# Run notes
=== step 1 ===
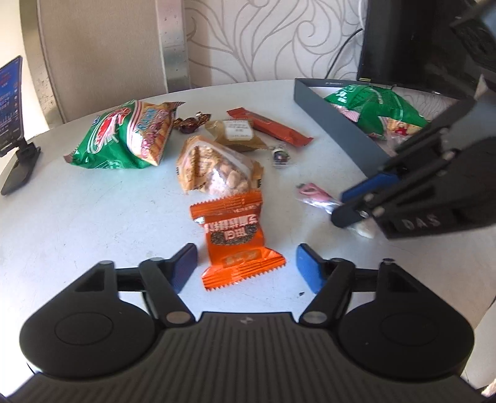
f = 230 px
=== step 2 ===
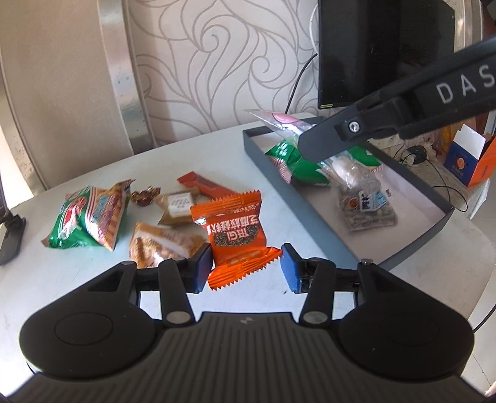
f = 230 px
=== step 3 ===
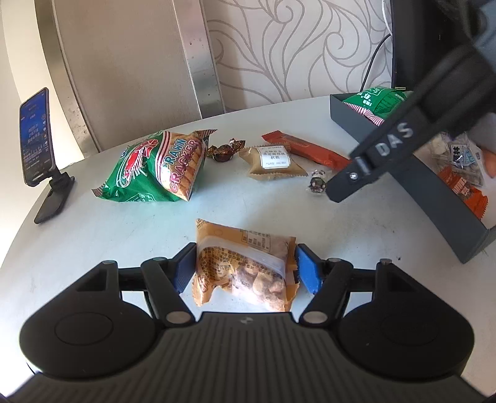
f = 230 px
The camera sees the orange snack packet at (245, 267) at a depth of 12 cm.
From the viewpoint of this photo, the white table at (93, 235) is 22 cm away.
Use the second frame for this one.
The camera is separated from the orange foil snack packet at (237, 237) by 15 cm.
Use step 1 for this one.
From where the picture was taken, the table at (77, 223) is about 18 cm away.
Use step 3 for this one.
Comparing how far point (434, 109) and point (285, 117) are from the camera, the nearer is point (434, 109).
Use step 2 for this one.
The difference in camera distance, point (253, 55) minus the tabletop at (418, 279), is 34 cm.
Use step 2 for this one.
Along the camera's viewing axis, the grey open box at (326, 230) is 21 cm out.
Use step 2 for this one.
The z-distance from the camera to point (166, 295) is 7 cm.
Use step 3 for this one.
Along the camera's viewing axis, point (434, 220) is 16 cm out.
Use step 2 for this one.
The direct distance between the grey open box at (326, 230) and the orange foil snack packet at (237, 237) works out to 10 cm.
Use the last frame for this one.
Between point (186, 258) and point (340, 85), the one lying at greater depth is point (340, 85).
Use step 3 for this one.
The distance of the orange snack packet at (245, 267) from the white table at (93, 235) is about 20 cm.
